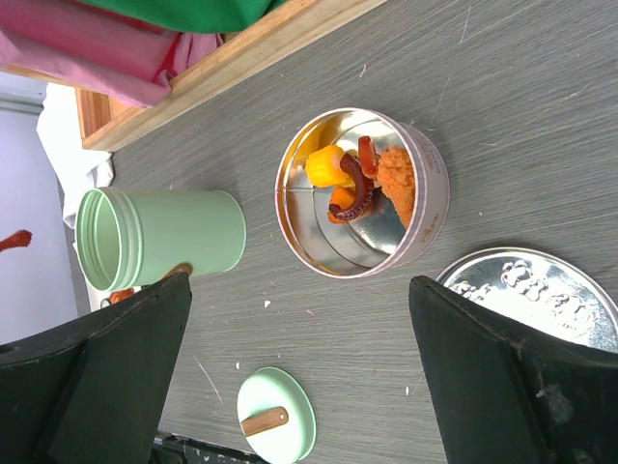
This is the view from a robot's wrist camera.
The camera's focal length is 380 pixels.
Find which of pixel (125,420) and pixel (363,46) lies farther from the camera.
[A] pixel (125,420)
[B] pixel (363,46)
B
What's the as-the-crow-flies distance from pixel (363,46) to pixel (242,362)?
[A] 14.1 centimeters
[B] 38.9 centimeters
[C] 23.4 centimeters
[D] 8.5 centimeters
B
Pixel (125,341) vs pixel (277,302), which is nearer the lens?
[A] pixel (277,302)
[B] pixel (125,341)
B
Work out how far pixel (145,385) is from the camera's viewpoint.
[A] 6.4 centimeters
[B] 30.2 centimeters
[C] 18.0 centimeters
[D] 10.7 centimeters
D
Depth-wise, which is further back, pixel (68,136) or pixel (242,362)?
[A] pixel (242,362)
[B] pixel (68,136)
B
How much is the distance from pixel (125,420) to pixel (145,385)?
1.3 centimeters
